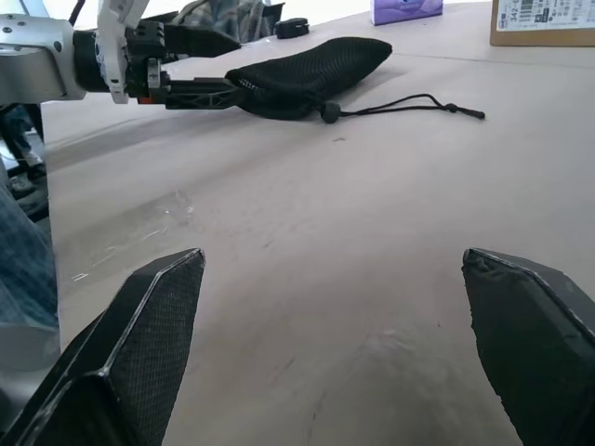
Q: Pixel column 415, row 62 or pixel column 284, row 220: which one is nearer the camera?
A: pixel column 284, row 220
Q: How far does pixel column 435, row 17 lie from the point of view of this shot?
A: 56.5 cm
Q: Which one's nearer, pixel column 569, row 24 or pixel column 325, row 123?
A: pixel column 325, row 123
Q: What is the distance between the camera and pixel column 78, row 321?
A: 14.0 cm
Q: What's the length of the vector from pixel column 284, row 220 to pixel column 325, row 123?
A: 11.9 cm
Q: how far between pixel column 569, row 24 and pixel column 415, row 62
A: 12.6 cm
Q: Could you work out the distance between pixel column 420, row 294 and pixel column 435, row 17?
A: 59.1 cm
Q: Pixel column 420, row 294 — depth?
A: 12.1 cm
